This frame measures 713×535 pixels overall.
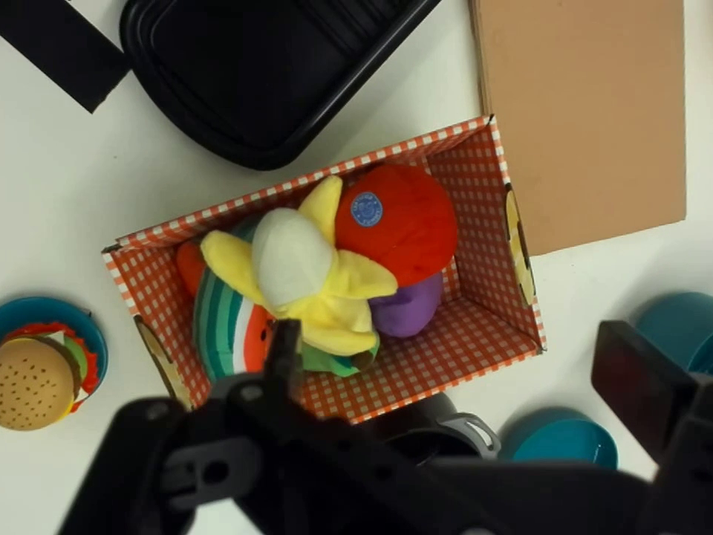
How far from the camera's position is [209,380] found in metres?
0.378

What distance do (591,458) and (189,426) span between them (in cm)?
55.9

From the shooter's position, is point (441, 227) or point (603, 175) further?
point (603, 175)

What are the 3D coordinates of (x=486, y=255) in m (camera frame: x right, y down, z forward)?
(0.100, -0.009, 0.421)

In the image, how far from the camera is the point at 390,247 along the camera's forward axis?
0.331 meters

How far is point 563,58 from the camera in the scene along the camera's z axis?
0.445 meters

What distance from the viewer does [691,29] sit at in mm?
468

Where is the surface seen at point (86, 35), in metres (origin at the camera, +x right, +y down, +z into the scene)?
(-0.195, -0.168, 0.389)

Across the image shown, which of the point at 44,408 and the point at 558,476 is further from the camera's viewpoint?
the point at 44,408

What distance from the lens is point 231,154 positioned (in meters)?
0.398

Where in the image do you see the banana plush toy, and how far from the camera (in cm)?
(303, 270), 31.1 cm

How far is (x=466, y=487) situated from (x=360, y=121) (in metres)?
0.380

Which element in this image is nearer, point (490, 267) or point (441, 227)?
point (441, 227)

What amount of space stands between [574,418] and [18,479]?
0.509 metres

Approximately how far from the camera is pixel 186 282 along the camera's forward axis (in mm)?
398

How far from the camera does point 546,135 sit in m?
0.459

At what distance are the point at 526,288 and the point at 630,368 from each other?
0.231 meters

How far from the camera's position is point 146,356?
1.492 feet
